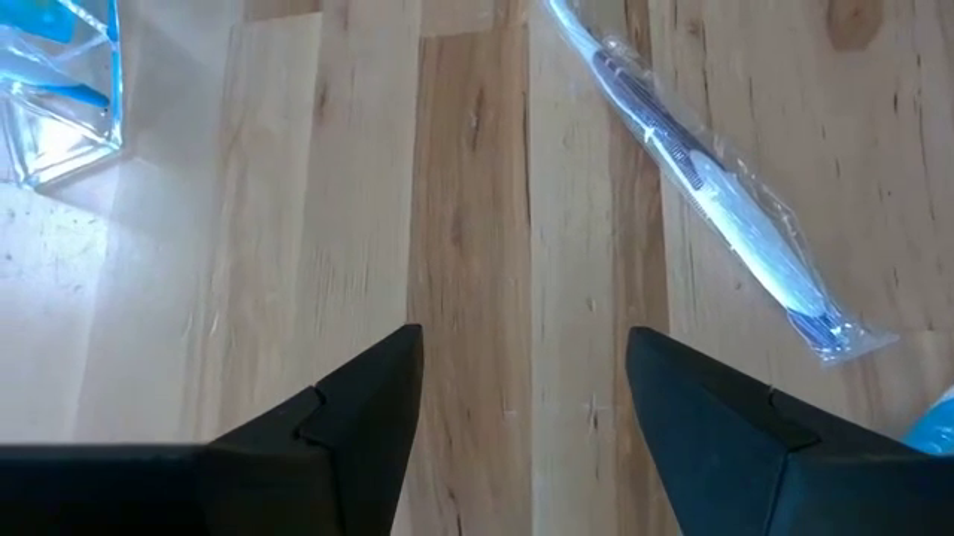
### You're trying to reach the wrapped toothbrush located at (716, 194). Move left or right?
right

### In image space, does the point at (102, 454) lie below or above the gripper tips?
below

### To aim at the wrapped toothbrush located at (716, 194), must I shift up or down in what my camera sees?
up

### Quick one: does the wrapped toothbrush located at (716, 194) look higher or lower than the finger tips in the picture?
higher

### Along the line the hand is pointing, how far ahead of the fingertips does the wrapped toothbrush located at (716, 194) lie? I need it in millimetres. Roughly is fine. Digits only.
51

